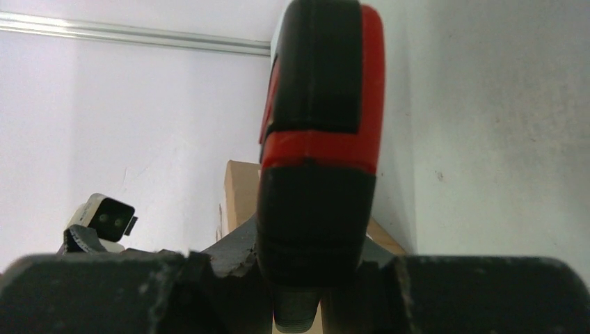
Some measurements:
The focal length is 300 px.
**Question:** For this image, is the camera closer to the point at 171,185 or not, when compared with the point at 470,223?
**Answer:** No

**Question:** Farther one, the point at 30,51 or the point at 401,238?
**Answer:** The point at 30,51 is the farther one.

**Question:** What depth would a depth sensor at the camera report for the point at 138,40? No need to be exact.
**Answer:** Depth: 28 in.

**Question:** what is distance between the point at 30,51 and the point at 401,238
No need to be exact.
**Answer:** roughly 34 in

**Question:** So is the point at 478,107 further from the camera than 15 in, would you say?
**Answer:** No

**Question:** Say how far the point at 171,185 is from the point at 517,27. No need to be exact.
**Answer:** roughly 28 in

**Question:** Would you say the point at 517,27 sits under 9 in away from the camera?
**Answer:** Yes

